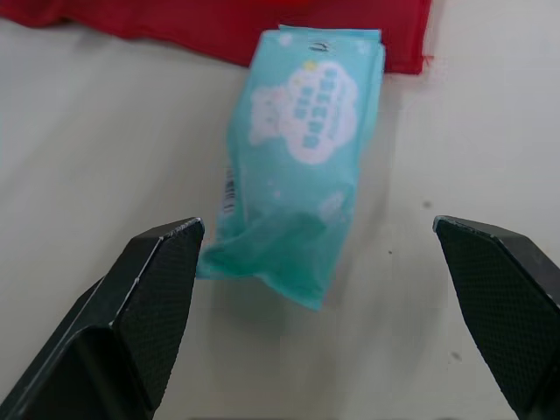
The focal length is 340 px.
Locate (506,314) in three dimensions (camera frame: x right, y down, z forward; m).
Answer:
(0.047, 0.022, 0.070)

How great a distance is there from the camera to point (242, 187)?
10.7 cm

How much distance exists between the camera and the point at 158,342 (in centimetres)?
6.9

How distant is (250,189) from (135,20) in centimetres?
12.4

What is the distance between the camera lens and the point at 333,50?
120 millimetres

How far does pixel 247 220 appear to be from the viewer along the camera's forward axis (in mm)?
104

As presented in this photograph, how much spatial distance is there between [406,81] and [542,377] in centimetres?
11.7

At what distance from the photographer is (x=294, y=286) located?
106 millimetres

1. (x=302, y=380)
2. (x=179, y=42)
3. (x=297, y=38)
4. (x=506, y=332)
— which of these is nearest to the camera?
(x=506, y=332)

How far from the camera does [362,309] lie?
106mm

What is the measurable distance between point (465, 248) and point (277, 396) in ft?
0.217

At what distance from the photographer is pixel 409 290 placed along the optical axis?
106 mm

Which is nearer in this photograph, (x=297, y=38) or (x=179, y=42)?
(x=297, y=38)

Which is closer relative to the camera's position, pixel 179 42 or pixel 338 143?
pixel 338 143

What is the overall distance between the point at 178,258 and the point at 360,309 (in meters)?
0.058

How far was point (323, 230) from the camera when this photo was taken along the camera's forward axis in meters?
0.100

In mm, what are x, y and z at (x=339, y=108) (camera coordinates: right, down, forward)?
(19, -33, 110)

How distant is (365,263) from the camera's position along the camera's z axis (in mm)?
111

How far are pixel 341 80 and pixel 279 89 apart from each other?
21 millimetres

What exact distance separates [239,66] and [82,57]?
3.22 inches

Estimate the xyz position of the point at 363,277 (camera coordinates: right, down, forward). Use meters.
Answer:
(0.027, 0.022, 0.109)

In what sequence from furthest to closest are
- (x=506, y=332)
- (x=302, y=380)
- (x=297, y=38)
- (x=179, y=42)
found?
(x=179, y=42), (x=297, y=38), (x=302, y=380), (x=506, y=332)
